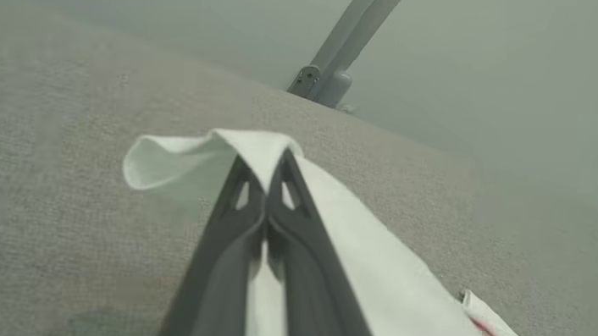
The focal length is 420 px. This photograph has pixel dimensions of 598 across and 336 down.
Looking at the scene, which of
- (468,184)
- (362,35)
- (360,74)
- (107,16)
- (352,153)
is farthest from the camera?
(360,74)

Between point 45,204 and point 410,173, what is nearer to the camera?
point 45,204

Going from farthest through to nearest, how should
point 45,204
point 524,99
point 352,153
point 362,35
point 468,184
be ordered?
point 524,99
point 362,35
point 468,184
point 352,153
point 45,204

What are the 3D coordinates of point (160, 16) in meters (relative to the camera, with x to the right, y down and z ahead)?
(-0.210, -0.233, 0.595)

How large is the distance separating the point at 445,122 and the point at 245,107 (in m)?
0.610

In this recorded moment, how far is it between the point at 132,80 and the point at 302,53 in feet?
1.411

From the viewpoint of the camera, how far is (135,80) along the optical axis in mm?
290

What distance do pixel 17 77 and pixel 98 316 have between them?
0.161 metres

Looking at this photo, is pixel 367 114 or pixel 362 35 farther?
pixel 367 114

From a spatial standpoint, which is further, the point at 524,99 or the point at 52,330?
the point at 524,99

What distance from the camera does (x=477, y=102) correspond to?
0.812 m

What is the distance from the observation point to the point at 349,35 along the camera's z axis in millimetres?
664

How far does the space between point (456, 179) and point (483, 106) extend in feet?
1.483

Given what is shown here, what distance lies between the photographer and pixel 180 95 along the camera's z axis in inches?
11.97

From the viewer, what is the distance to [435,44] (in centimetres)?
70.4

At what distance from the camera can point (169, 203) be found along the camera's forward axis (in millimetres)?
236

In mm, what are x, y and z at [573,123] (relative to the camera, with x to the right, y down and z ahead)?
(545, -92, 868)

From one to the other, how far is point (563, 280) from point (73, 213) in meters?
0.416

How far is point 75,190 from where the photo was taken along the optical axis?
212mm

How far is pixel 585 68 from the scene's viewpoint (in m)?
0.762

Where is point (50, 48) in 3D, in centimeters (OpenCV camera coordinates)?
(-17.5, -8.4, 26.7)

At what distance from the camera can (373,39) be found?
68.8 cm

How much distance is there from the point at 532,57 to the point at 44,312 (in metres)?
0.806
